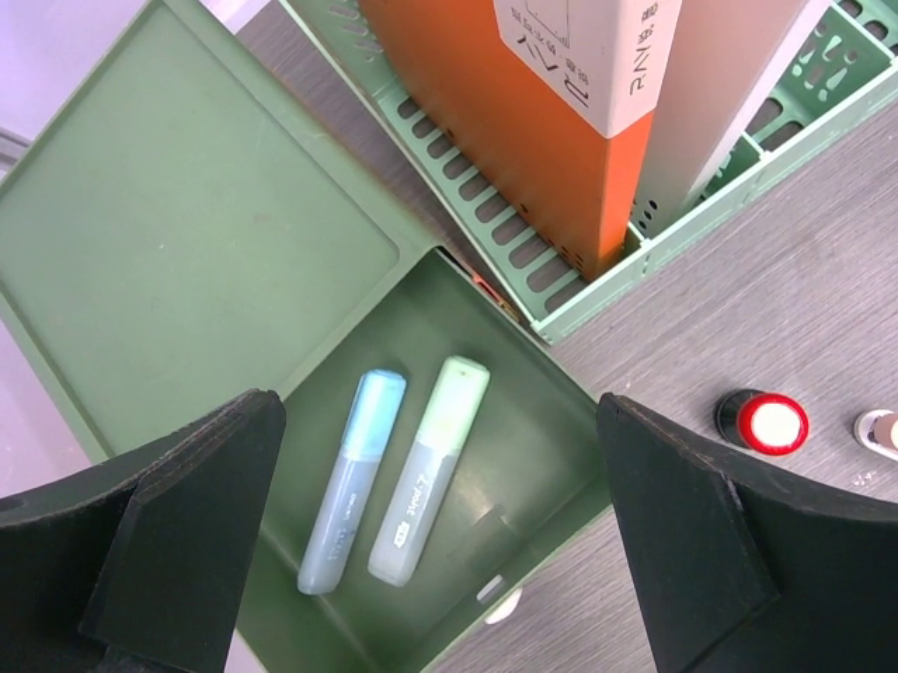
[request] What's the actual width across the blue highlighter at <379, 393> (m)?
[reply] 0.020 m.
[request] What size is the blue highlighter at <379, 393> along its longest edge?
a) 0.118 m
b) 0.029 m
c) 0.059 m
[reply] a
